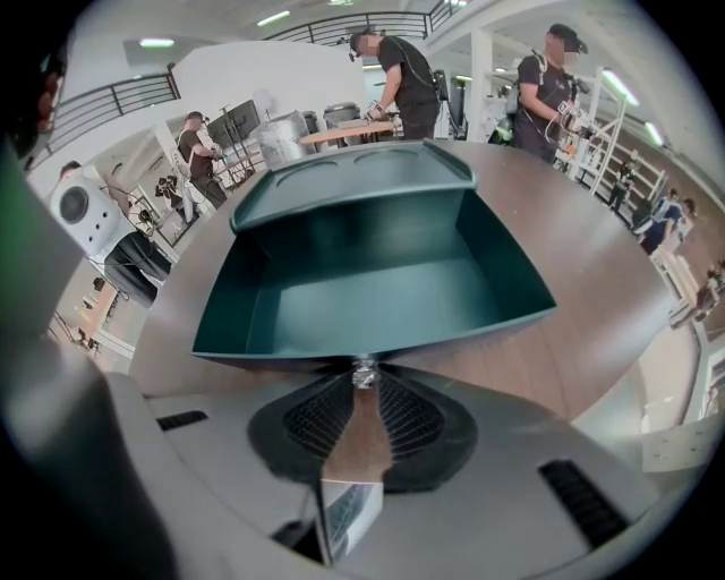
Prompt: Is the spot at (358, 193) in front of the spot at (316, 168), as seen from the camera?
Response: Yes

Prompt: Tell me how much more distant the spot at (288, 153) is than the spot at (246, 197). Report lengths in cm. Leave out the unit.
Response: 172.9

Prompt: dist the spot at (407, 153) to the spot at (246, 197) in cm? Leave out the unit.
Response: 21.1

